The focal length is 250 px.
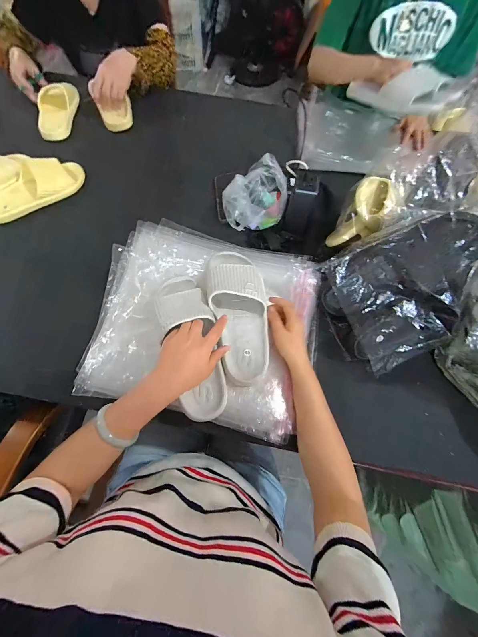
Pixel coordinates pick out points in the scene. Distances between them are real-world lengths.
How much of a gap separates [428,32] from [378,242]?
844mm

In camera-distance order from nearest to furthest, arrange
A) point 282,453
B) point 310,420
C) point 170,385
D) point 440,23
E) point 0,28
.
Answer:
point 170,385, point 310,420, point 282,453, point 440,23, point 0,28

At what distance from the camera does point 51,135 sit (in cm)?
72.8

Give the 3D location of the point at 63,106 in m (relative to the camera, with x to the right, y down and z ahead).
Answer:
(-0.533, -0.644, 0.770)

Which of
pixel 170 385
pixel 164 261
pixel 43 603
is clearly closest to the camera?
pixel 43 603

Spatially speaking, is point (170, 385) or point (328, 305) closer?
point (170, 385)

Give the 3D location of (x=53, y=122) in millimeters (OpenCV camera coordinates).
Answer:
(-545, -576, 745)

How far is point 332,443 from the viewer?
0.400 m

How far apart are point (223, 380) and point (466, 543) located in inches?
37.02

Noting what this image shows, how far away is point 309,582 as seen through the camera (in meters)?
0.262

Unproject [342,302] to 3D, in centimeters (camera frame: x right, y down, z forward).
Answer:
(20.0, -3.1, 48.7)

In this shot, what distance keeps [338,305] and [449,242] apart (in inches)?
7.45

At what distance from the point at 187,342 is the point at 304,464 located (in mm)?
281

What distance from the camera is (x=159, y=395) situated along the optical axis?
369mm

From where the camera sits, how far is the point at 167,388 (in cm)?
37.2

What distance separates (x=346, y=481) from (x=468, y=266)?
365 mm

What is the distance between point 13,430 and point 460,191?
1059 mm

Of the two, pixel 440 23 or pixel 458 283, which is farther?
pixel 440 23

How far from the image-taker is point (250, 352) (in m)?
0.463

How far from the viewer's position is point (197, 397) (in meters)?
0.418

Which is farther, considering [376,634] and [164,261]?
[164,261]

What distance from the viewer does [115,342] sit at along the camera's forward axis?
472 mm

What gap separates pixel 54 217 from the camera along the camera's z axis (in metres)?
0.693
